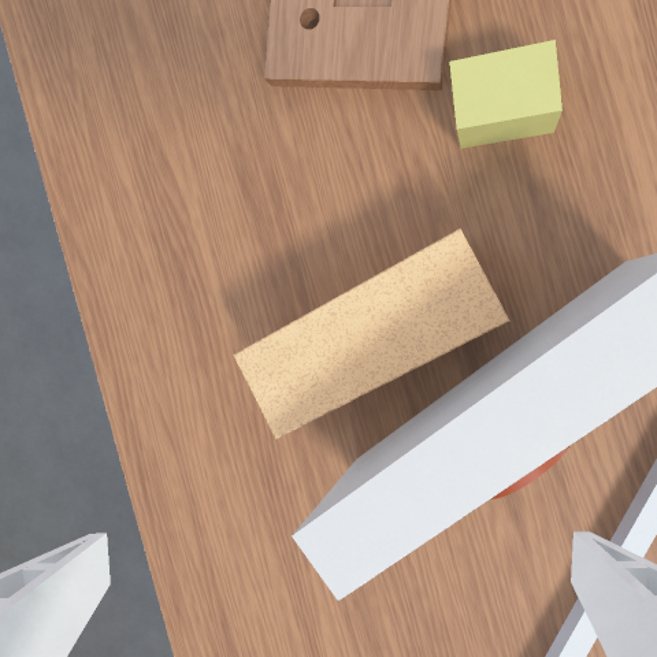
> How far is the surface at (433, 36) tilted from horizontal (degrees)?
0 degrees
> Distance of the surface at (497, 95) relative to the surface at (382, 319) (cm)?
12.9cm
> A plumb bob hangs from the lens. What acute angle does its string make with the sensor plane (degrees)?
73 degrees
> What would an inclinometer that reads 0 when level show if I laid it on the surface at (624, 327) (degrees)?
0 degrees
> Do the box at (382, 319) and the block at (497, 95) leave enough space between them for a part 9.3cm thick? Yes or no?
No
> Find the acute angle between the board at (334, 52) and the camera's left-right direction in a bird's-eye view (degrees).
84 degrees
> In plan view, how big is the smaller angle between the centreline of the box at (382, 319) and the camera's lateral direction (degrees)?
28 degrees
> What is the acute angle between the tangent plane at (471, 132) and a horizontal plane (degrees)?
89 degrees
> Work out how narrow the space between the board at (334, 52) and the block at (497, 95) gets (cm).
0.7cm
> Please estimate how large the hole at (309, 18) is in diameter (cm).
1.2cm
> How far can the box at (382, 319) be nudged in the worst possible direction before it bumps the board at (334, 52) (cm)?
8.9cm
